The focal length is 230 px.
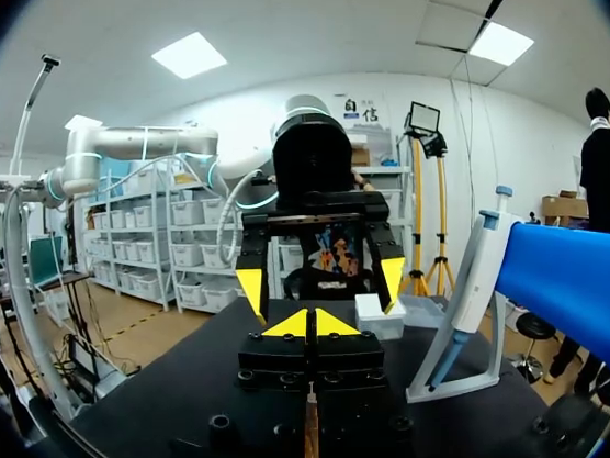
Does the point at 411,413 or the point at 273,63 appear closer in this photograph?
the point at 411,413

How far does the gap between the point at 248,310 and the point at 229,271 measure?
145.5 cm

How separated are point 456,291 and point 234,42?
2.376m

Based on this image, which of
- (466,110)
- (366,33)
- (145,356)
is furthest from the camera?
(466,110)

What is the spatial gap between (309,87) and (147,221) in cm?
237.7

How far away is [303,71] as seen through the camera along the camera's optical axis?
2180 millimetres

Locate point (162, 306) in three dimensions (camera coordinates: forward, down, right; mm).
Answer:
(2278, 924, -1703)

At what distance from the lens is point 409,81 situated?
2.046 meters

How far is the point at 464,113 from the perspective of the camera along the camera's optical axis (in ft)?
6.360

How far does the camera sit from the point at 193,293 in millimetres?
2082

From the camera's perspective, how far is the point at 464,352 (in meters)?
0.327

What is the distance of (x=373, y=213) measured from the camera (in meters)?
0.195

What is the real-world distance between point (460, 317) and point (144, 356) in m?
2.020

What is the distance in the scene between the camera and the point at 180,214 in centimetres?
204.6

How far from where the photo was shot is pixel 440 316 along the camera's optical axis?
1.382 feet

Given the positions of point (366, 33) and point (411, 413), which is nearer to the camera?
point (411, 413)

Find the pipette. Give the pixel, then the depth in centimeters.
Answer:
(469,290), 17.0 centimeters

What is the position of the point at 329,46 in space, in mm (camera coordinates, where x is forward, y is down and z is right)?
(1717, -1756, 220)
